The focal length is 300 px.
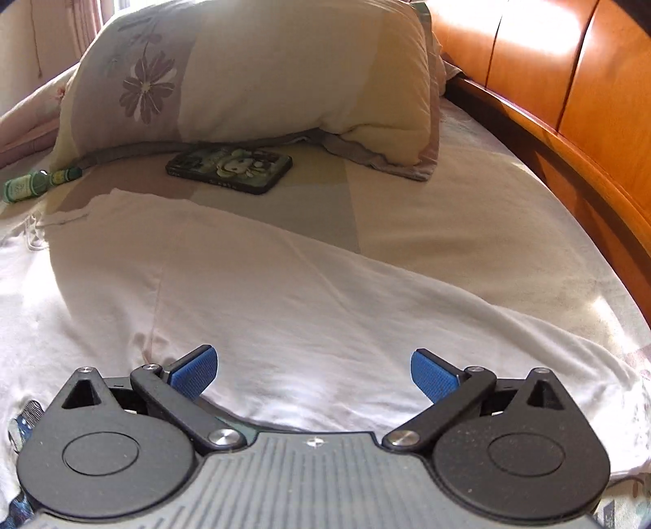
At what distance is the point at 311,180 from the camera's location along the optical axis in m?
0.322

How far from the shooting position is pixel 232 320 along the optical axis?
0.198 metres

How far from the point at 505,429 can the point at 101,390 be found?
0.345ft

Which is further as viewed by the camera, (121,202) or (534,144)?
(534,144)

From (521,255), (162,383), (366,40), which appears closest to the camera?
(162,383)

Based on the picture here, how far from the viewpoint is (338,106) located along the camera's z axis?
31.8cm

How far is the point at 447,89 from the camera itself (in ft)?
2.057

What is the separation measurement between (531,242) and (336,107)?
26.6 cm

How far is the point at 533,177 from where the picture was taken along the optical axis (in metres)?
0.353

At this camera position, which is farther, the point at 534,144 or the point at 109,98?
the point at 534,144

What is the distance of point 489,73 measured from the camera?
0.468m

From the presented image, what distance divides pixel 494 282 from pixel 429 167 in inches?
7.44

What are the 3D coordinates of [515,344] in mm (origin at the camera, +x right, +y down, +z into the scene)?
(138, 45, 173)

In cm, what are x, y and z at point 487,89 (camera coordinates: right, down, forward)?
(38.0, -42.0, 49.3)

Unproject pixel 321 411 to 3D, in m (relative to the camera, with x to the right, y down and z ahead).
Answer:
(0.003, 0.072, 0.154)

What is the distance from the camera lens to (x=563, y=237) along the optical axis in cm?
26.0

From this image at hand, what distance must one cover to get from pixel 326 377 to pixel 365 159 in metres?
0.272

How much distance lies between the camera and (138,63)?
0.985 ft

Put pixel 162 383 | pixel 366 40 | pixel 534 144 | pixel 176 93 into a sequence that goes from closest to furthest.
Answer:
pixel 162 383 → pixel 366 40 → pixel 176 93 → pixel 534 144

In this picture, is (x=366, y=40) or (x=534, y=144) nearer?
(x=366, y=40)

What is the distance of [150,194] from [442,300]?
0.321 metres

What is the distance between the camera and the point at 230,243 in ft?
0.821

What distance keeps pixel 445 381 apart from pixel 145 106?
18.29 inches
